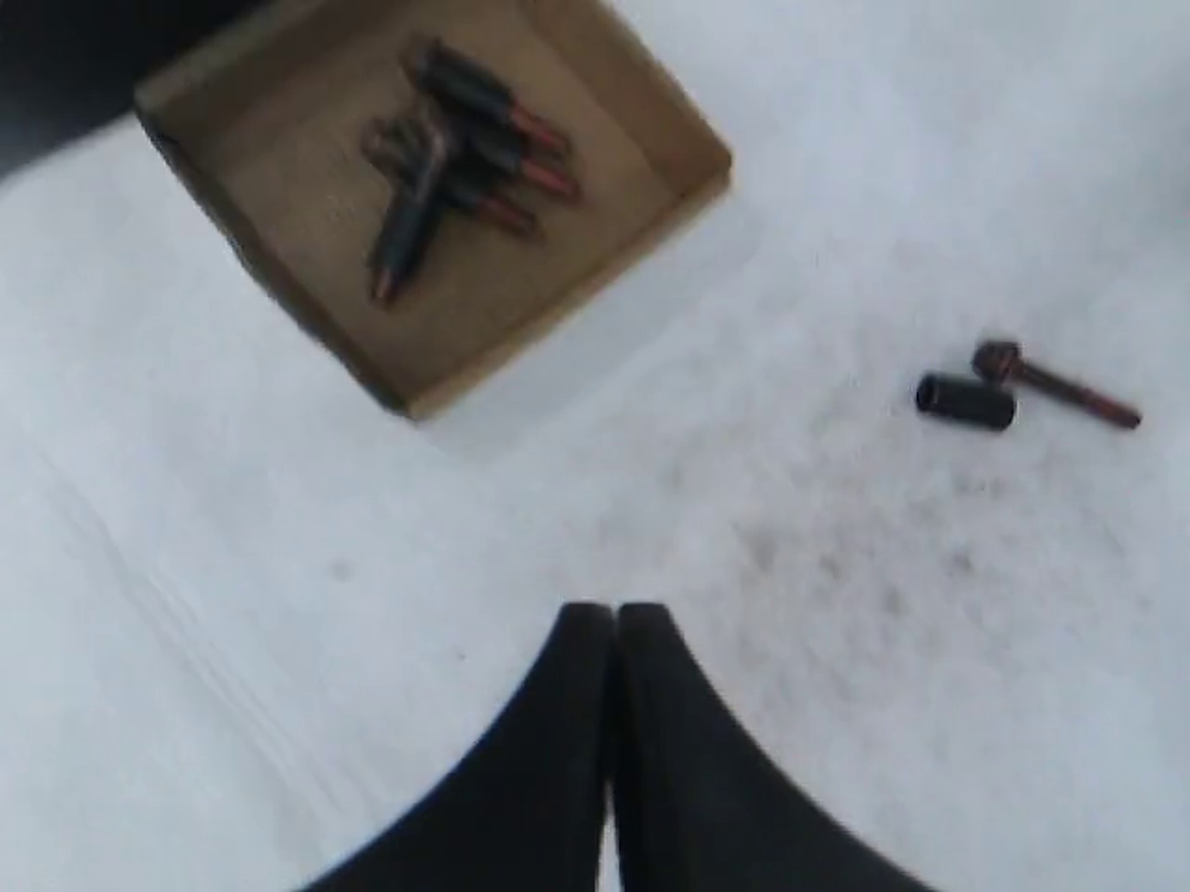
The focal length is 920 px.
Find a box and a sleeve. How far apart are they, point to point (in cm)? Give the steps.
Box: at (281, 207), depth ≈ 36.0 cm
Sleeve: at (965, 398), depth ≈ 37.2 cm
Difference in the image plane ≈ 28.1 cm
Depth difference = 37.2 − 36.0 = 1.2 cm
Straight-line distance = √(difference in the image plane² + depth difference²) = √(28.1² + 1.2²) = 28.1 cm
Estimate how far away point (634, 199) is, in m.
0.38
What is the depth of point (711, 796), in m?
0.07
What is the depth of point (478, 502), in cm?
35.0
